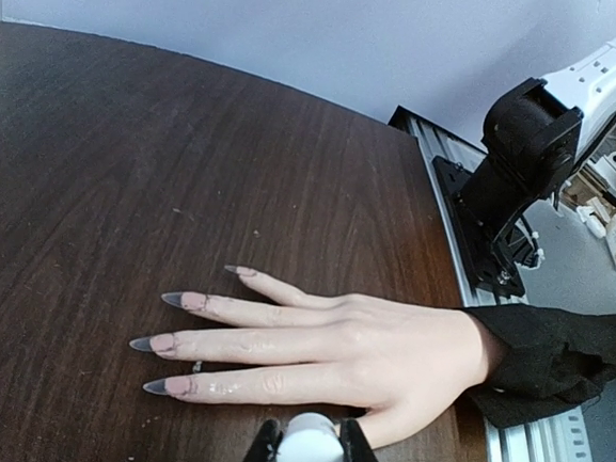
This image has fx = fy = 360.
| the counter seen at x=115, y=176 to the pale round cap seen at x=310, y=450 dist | 8.8 in |
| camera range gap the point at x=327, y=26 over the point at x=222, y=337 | 10.4 in |
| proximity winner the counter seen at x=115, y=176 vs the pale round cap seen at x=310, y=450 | The pale round cap |
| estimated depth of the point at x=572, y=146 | 9.7 in |
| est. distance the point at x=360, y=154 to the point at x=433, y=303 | 7.1 in |
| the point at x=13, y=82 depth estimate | 10.1 in |
